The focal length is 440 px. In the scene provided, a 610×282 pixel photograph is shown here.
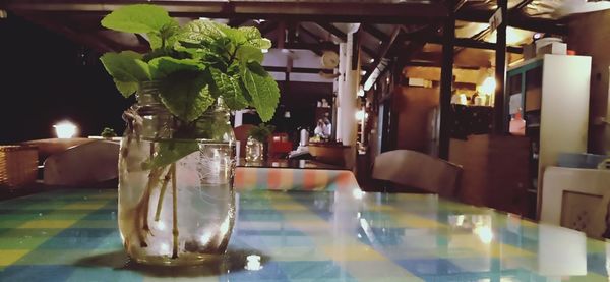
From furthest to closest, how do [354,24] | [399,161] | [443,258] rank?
1. [354,24]
2. [399,161]
3. [443,258]

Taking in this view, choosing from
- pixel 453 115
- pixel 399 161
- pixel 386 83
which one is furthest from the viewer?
pixel 386 83

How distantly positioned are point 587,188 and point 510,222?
330 cm

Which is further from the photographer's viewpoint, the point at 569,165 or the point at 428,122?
the point at 428,122

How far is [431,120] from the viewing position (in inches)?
350

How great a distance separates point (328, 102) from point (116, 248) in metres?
18.2

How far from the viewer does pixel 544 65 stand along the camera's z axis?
16.2 ft

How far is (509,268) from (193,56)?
0.55 meters

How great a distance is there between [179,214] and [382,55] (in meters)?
9.51

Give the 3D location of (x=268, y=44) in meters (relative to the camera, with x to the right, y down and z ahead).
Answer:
(-0.06, -0.15, 0.69)

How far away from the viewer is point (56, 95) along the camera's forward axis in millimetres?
7516

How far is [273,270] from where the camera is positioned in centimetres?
60

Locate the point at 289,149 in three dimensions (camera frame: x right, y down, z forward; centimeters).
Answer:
(-24, 12, 662)

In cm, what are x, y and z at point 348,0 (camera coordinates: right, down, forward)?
(66, -214, 667)

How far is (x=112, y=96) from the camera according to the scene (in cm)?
945

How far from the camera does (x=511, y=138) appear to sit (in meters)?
5.00

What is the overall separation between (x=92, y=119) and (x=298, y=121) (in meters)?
12.1

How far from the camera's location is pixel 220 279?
0.55 metres

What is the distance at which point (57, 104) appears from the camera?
7.61m

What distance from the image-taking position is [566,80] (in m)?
5.00

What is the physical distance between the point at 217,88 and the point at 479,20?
21.9 feet

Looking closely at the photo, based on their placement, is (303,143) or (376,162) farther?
(303,143)

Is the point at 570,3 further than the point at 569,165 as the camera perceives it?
Yes
